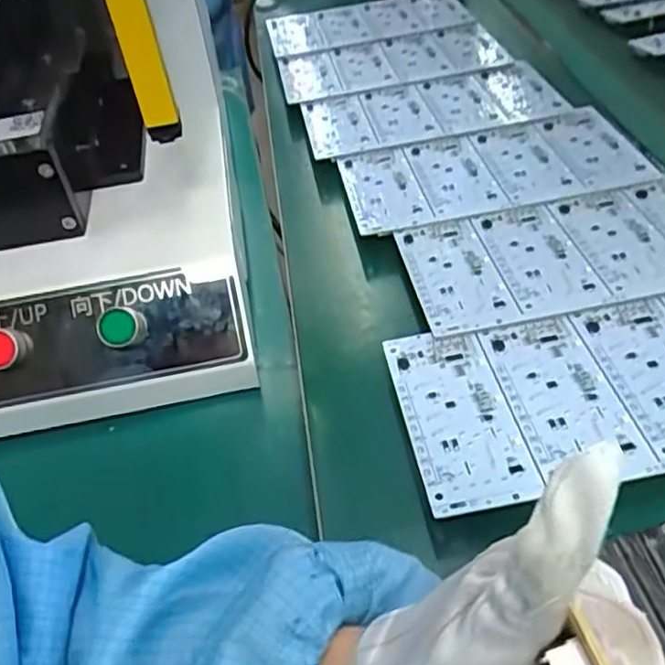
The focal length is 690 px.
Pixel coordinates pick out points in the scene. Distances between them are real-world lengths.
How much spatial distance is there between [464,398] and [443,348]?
40 millimetres

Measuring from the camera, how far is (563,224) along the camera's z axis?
475 millimetres

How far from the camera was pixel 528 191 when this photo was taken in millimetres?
508

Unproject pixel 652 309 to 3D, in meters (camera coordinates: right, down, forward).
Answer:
(0.189, -0.014, 0.405)

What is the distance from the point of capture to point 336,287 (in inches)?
20.96

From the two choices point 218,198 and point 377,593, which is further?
point 218,198

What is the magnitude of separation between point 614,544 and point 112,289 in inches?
13.75

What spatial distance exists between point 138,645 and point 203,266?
0.271 meters

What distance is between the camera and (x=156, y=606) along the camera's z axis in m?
0.285

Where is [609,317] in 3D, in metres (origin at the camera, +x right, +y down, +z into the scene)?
(0.163, -0.009, 0.405)

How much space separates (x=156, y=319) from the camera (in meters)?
0.483

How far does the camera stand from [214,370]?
48.8 centimetres

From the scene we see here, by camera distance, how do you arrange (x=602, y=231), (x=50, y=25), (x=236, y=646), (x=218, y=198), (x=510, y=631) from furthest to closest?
(x=50, y=25)
(x=218, y=198)
(x=602, y=231)
(x=236, y=646)
(x=510, y=631)

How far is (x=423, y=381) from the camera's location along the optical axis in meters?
0.390

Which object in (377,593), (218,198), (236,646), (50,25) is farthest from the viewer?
(50,25)

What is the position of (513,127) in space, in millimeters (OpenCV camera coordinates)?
(153, -173, 578)

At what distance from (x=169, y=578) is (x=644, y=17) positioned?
29.45 inches

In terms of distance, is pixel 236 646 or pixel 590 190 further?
pixel 590 190

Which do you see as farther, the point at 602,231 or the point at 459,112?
the point at 459,112

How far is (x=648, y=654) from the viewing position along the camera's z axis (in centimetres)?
18.2

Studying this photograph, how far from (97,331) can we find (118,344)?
0.016 metres

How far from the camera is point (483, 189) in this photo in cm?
51.9

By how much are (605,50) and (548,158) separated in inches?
13.75
